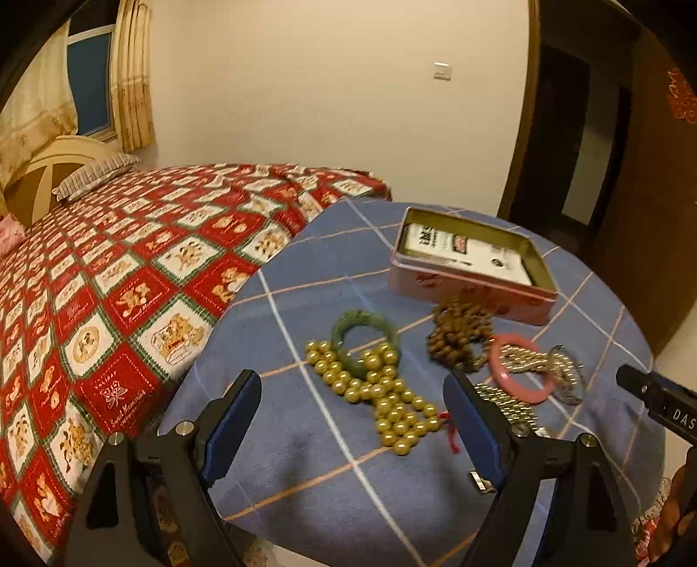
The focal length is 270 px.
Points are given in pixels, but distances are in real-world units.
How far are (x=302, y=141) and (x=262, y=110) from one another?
0.394 m

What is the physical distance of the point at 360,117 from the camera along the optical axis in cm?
126.2

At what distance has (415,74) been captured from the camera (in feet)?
3.282

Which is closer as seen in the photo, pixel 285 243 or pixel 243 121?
pixel 285 243

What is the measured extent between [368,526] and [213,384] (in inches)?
6.13

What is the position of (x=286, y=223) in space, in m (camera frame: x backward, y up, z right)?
(-0.398, 0.120, -0.101)

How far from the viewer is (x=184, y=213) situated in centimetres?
43.4

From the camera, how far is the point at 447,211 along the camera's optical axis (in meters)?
0.466

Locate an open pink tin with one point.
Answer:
[471,271]

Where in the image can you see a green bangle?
[363,331]

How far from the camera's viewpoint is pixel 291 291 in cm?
27.1

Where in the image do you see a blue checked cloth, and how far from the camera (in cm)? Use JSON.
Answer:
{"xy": [304, 470], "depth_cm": 14.3}

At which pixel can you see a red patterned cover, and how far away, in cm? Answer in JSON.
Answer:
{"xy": [130, 271], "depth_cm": 28.5}

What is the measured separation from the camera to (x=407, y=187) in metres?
1.433

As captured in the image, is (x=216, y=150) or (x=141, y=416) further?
(x=216, y=150)

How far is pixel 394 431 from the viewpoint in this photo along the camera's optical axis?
16.9cm

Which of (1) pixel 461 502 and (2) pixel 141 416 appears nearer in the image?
(1) pixel 461 502

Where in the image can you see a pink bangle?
[520,371]

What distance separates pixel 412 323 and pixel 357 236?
16.5 cm

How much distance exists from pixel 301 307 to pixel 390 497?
183 millimetres

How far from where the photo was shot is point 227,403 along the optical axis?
3.26 inches

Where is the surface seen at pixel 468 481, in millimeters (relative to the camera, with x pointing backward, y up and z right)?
(-139, -123, 80)
